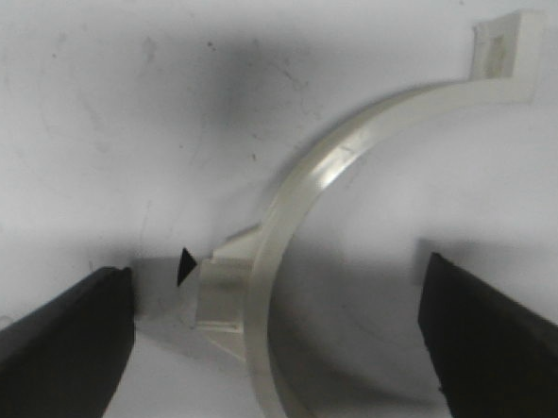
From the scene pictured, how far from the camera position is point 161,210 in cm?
13.0

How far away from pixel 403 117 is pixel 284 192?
3.6 centimetres

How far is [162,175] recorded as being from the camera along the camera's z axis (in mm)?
128

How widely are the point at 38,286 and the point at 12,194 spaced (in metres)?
0.026

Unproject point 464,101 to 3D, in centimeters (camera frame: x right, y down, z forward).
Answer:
(4.5, -2.6, 11.2)

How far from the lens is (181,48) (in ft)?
0.399

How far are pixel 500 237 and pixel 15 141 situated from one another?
5.44 inches

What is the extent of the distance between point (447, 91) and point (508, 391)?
6.7 cm

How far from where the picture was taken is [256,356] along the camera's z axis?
124 mm

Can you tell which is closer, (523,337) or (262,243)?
(523,337)

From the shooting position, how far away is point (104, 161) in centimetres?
12.6

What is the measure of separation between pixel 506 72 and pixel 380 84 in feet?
0.101

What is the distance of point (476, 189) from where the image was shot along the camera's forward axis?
13.4 cm

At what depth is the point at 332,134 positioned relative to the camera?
0.125 meters

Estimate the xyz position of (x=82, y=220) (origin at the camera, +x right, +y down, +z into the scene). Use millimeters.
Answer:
(-54, 3, 129)

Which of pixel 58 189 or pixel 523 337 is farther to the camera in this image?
pixel 58 189

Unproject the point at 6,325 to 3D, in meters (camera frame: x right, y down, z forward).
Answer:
(-0.077, 0.033, 0.133)

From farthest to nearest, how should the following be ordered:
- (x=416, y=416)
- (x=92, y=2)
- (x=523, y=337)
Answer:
(x=416, y=416) > (x=92, y=2) > (x=523, y=337)

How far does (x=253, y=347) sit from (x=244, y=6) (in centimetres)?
9.0

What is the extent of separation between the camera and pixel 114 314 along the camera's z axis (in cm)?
10.7

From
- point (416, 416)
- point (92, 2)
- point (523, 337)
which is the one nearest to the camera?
point (523, 337)

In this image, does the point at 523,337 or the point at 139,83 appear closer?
the point at 523,337

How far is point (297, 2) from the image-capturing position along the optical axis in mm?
121
